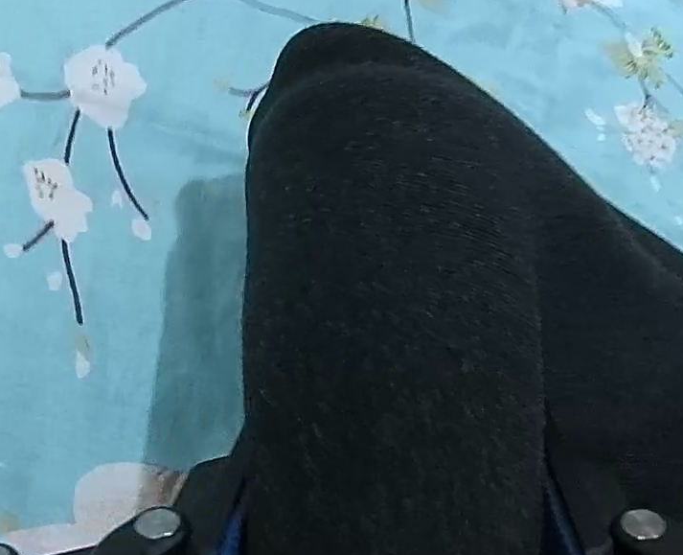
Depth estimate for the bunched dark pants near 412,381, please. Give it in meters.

Around 0.083 meters.

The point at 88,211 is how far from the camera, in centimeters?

Around 14.6 centimeters.

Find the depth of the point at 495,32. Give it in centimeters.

Around 27.0 centimeters.

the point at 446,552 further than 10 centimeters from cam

No.

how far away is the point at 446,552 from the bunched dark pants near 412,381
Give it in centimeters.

Around 2.5 centimeters.

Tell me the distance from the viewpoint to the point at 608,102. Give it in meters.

Around 0.297 meters.

